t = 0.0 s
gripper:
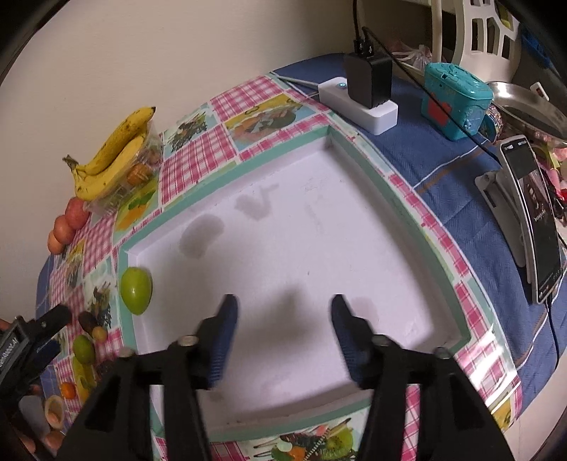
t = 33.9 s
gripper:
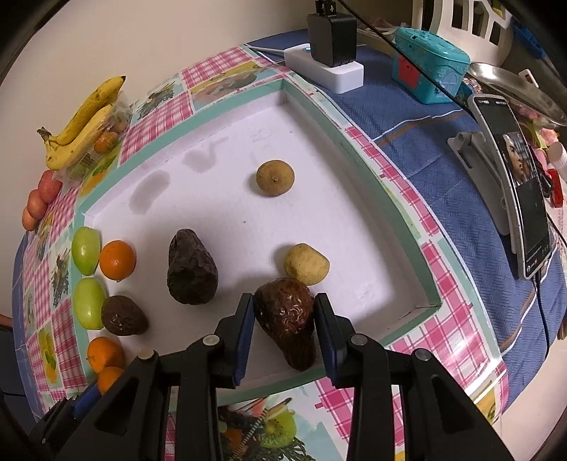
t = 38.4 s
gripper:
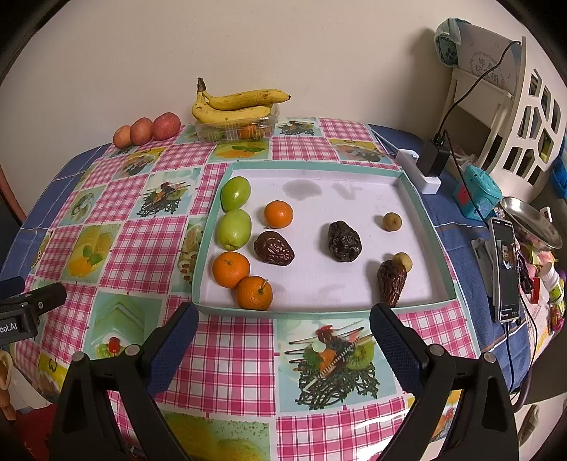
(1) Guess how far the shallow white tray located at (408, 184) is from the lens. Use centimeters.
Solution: 30.1 centimetres
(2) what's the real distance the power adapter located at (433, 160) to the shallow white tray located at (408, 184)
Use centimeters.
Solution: 8.3 centimetres
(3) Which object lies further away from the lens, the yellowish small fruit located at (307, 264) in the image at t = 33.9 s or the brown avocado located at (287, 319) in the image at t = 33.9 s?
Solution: the yellowish small fruit
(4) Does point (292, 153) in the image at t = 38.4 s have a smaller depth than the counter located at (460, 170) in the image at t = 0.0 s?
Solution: no
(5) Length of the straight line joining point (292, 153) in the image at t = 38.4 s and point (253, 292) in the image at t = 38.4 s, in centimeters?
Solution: 28.5 centimetres
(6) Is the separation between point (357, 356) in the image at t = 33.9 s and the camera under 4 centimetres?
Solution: no
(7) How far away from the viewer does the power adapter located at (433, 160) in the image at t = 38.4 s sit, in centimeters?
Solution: 29.7 centimetres
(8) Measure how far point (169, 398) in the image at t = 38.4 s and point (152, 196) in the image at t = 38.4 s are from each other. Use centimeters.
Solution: 31.0 centimetres
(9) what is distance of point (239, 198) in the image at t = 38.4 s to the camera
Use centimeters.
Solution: 27.6 centimetres
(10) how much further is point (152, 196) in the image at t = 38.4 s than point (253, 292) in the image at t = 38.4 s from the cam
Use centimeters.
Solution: 12.7 centimetres
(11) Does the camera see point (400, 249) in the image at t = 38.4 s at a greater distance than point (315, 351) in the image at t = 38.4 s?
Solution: yes
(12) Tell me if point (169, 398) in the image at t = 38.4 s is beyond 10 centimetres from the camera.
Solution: yes
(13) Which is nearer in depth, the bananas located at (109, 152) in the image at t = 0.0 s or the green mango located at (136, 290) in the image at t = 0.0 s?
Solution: the green mango
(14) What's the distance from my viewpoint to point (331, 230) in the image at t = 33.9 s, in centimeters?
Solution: 14.3 centimetres
